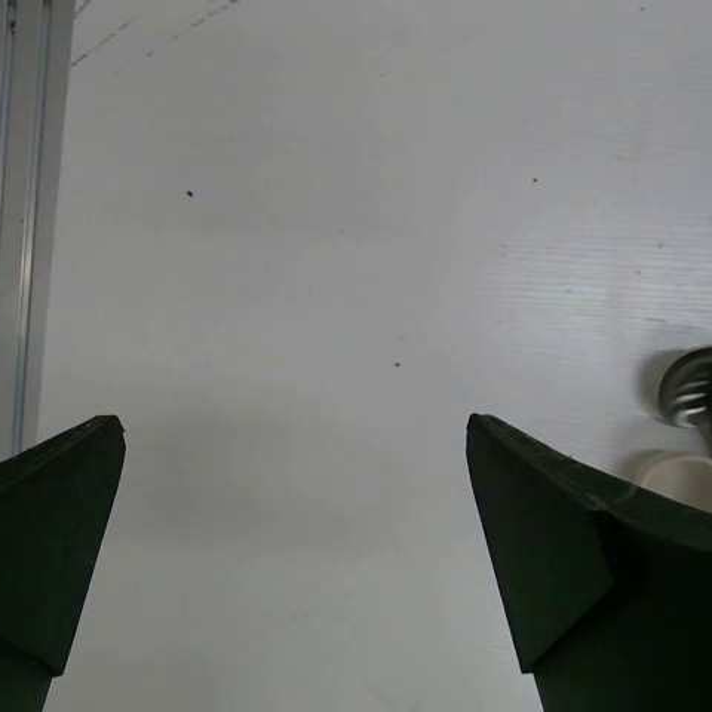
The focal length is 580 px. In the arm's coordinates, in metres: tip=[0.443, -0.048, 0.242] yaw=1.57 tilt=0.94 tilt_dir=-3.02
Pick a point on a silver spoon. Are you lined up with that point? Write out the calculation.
Silver spoon: pixel (699, 389)
Going straight down, the gripper lands at: (363, 404)
Offset right in the image ≈ 0.185 m
Offset up in the image ≈ 0.008 m
Image right, in the arm's axes = (cos(yaw), sin(yaw)) = (cos(1.57), sin(1.57)) = (0.001, 1.000)
Image up, in the arm's axes = (-sin(yaw), cos(yaw)) = (-1.000, 0.001)
Move = offset right × image right + offset up × image up = 0.185 × (0.001, 1.000) + 0.008 × (-1.000, 0.001) = (-0.008, 0.185) m
Goal = tip + move = (0.443, -0.048) + (-0.008, 0.185) = (0.435, 0.137) m
Length of the move = √((-0.008)² + 0.185²) = 0.185 m
Lined up (within 0.02 m)? 0.185 ≥ 0.02, so no
